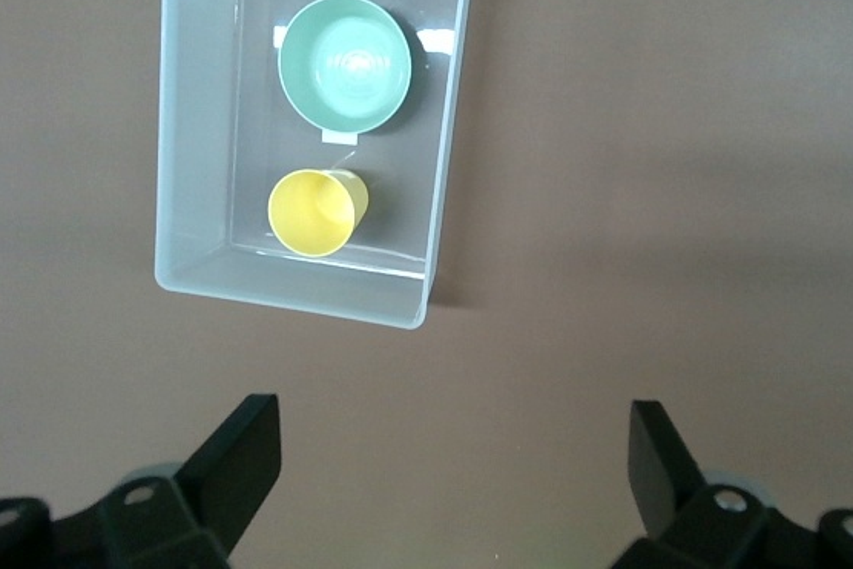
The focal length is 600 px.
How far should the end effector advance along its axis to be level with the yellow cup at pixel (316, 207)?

The remaining forward travel before the fingers are even with the yellow cup at pixel (316, 207) is 39.5 cm.

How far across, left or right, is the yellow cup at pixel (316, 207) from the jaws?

The left/right gap between the gripper fingers and the yellow cup at pixel (316, 207) measures 15.6 cm to the left.

